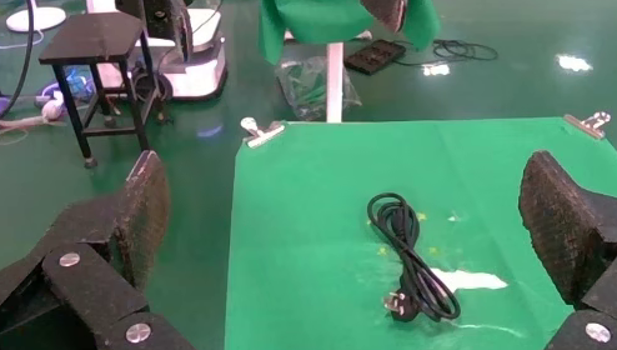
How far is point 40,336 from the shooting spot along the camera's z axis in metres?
0.096

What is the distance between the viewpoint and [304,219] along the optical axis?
0.744m

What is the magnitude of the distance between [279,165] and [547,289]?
404 mm

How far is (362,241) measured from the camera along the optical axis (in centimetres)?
71.0

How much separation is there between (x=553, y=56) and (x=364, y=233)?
239.0cm

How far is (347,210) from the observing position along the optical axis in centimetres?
75.7

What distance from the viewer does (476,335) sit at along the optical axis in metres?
0.601

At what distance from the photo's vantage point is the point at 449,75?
8.578 ft

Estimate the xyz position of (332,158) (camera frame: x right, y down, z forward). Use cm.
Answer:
(3.8, -2.8, 84.8)

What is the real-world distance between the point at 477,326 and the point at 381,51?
7.799 feet

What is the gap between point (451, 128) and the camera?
90.6 cm

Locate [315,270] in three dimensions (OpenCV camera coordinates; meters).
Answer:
(0.008, 0.115, 0.675)

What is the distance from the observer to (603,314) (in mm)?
85

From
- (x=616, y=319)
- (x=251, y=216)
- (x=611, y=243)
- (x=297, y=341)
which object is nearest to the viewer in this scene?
(x=616, y=319)

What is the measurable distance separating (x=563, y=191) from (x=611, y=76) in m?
2.798

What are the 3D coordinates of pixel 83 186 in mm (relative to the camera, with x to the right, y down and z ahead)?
(-798, 40, 1930)

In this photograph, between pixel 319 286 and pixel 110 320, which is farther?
pixel 319 286

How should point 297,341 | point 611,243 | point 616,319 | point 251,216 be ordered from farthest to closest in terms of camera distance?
point 251,216 > point 297,341 > point 611,243 > point 616,319

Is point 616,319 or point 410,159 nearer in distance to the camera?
point 616,319

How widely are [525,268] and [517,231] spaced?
0.202 feet

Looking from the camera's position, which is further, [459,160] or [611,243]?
[459,160]

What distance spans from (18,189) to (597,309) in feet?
6.983

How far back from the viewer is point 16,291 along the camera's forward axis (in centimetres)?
9.5
